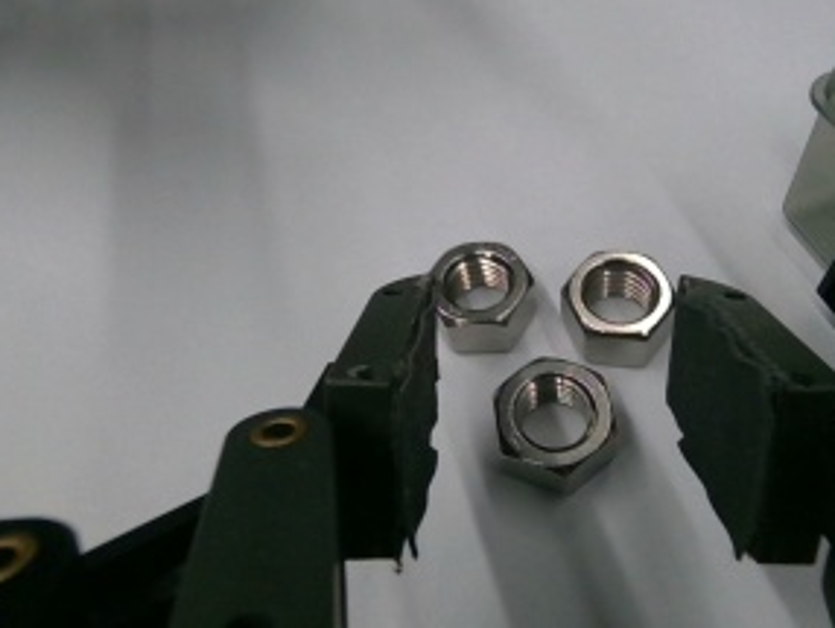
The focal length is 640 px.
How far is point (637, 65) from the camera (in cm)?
18.3
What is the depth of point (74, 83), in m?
0.210
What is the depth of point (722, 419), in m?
0.080
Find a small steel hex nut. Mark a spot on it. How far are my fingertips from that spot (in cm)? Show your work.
Where the fingertips would meet: at (542, 326), depth ≈ 11.2 cm
Small steel hex nut: at (477, 267), depth ≈ 13.4 cm
Ahead = object depth - fingertip depth = 13.4 - 11.2 = 2.2 cm
Right of the fingertips ≈ -1.2 cm
Down from the fingertips ≈ -1.1 cm
Total distance = √(ahead² + right² + down²) = √(2.2² + (-1.2)² + (-1.1)²) = 2.7 cm
